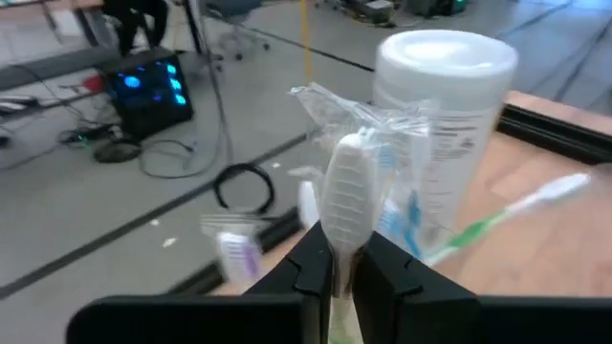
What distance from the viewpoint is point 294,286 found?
62 mm

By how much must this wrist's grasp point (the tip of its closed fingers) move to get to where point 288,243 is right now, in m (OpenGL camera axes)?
(-0.034, -0.061, -0.255)

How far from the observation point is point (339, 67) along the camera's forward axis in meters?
2.993

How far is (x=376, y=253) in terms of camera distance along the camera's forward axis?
78 mm

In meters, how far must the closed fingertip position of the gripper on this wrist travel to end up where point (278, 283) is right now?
0.049

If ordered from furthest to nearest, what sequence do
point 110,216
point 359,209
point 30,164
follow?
point 30,164 > point 110,216 > point 359,209

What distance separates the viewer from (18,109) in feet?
7.061

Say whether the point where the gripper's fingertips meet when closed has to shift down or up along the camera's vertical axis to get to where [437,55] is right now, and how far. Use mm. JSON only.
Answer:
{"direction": "up", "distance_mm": 108}

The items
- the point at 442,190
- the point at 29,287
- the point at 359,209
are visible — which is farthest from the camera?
the point at 29,287

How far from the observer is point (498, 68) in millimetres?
215

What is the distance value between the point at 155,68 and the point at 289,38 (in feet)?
6.983

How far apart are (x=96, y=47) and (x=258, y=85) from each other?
1.227 m

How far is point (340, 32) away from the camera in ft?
12.586

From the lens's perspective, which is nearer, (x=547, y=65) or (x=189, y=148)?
(x=189, y=148)

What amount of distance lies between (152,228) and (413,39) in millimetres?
1623

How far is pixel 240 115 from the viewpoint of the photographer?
2400 mm

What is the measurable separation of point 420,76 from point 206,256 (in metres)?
1.401

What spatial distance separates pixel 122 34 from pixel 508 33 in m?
3.784

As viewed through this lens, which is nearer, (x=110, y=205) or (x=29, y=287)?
(x=29, y=287)

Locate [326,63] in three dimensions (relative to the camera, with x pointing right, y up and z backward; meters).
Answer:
(0.180, 1.115, -3.094)

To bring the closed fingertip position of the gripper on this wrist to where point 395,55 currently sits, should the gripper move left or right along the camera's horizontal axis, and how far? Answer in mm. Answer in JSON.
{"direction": "right", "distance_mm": 57}

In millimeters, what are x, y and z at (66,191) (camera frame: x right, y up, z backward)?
(-1421, -98, -1800)

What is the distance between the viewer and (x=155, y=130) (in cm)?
223.7

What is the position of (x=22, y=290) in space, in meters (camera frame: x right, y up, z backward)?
(-1.230, -0.499, -1.320)

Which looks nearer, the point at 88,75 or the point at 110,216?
the point at 110,216

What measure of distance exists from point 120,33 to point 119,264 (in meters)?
1.682

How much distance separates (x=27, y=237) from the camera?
1.549 metres
